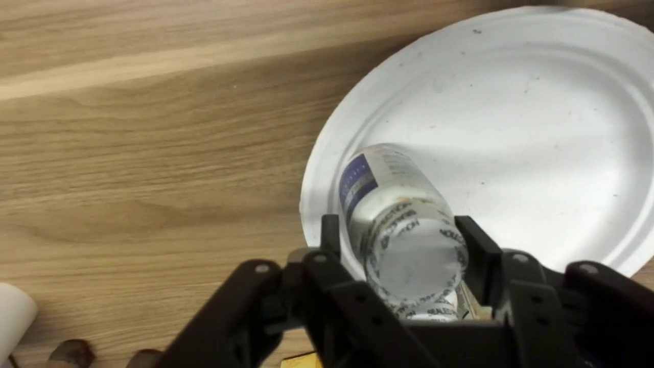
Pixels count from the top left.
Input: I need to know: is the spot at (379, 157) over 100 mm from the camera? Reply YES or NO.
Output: YES
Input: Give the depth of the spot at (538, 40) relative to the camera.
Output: 17.2 cm
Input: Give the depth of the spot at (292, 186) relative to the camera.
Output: 23.7 cm
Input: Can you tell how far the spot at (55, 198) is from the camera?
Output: 24.8 cm
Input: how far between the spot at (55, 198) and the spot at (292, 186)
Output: 15.8 cm
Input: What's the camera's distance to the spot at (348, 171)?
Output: 20.1 cm
